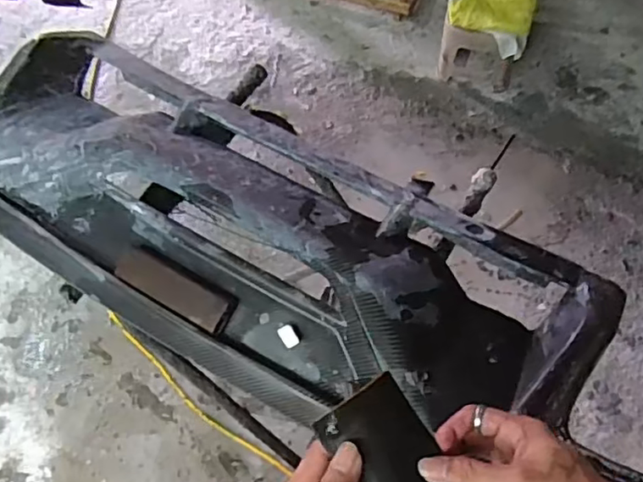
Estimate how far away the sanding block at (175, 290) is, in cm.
71.6
